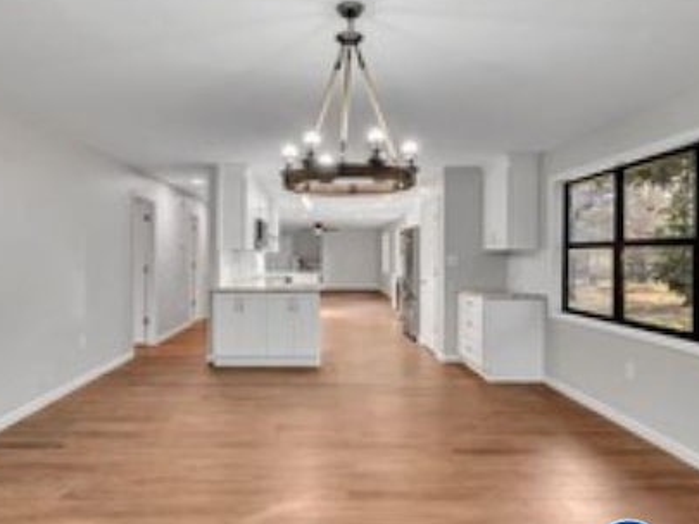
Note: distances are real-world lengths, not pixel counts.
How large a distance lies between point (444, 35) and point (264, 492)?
2.57 metres

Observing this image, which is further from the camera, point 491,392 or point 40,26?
point 491,392

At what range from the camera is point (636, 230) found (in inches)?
173

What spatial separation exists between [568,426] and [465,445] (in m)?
0.99

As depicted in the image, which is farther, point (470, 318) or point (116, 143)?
point (470, 318)

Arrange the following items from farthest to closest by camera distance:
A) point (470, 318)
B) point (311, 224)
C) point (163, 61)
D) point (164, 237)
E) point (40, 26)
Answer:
point (311, 224) > point (164, 237) > point (470, 318) > point (163, 61) > point (40, 26)

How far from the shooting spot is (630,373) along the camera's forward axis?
13.8ft

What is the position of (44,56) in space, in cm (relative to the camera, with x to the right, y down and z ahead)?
(-167, -113, 297)

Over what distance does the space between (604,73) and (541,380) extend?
335 cm

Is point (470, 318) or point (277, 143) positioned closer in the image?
point (277, 143)

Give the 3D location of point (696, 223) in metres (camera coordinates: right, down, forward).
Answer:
(2.26, -0.25, 3.67)

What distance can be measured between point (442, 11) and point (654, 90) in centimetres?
197

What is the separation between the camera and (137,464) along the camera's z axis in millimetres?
3368

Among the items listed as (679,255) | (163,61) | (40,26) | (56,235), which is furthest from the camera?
(56,235)

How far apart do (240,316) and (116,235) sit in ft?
5.38

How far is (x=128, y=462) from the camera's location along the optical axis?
3394 mm

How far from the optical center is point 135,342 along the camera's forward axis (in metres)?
7.47

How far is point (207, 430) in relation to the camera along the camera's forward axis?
4032 mm

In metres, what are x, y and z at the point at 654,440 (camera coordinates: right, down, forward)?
(2.07, 1.21, 3.83)

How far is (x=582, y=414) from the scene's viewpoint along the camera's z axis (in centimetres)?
458

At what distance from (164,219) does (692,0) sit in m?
6.98

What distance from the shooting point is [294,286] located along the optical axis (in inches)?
252

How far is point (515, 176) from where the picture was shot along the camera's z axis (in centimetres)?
579
